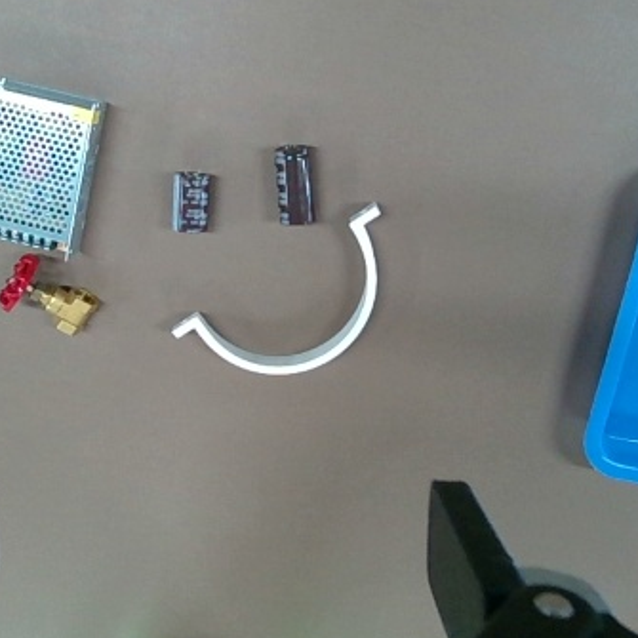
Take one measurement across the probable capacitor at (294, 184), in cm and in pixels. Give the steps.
Actual span ≈ 6.2 cm
Opposite edges: (292, 145), (297, 222)
Apparent span = √((297 - 292)² + (222 - 145)²) = 77 px
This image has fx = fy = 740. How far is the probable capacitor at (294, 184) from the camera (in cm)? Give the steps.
Distance from the camera = focal length × actual span / apparent span = 740 × 6.2 / 77 = 59.6 cm
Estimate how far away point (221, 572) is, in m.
0.687
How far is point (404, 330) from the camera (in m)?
0.629
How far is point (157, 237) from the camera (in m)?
0.625
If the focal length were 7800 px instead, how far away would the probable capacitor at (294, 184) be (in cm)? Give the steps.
Distance from the camera = focal length × actual span / apparent span = 7800 × 6.2 / 77 = 628.1 cm
